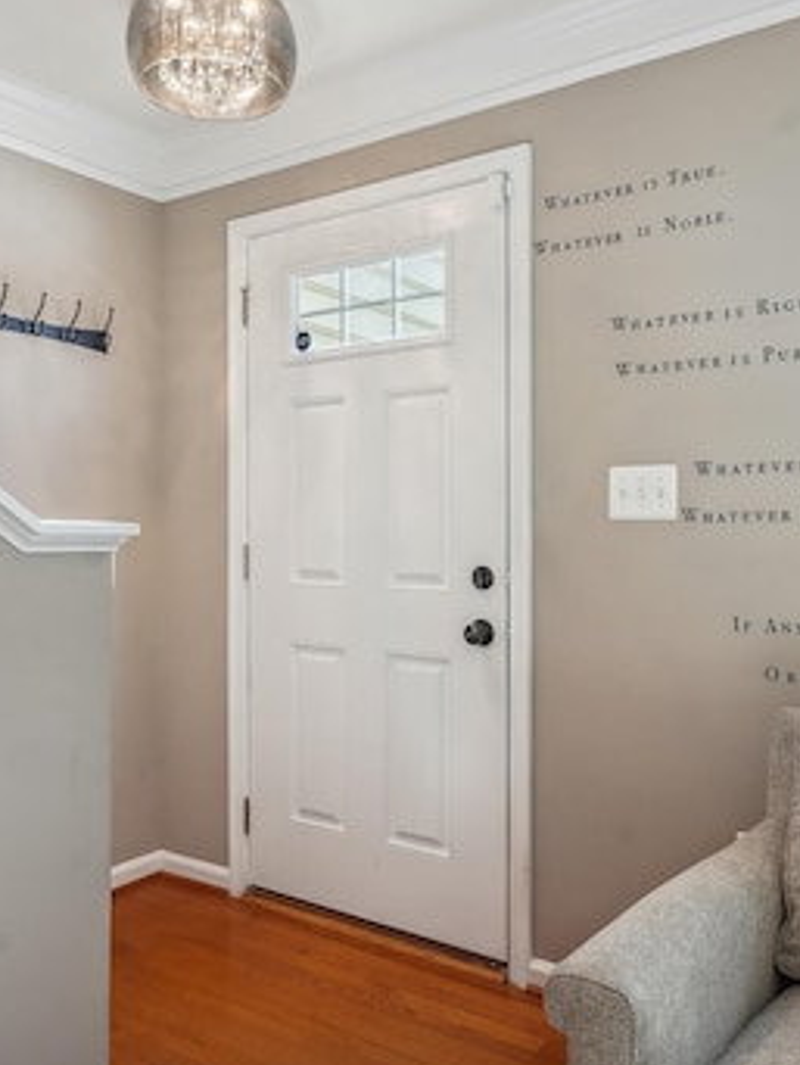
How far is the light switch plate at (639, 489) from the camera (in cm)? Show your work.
Opposite edges: (607, 494), (679, 494)
Actual span ~ 17.3 cm
Apparent span = 679 - 607 = 72 px
Focal length ~ 890 px
Distance from the camera = focal length * actual span / apparent span = 890 * 17.3 / 72 = 213.8 cm
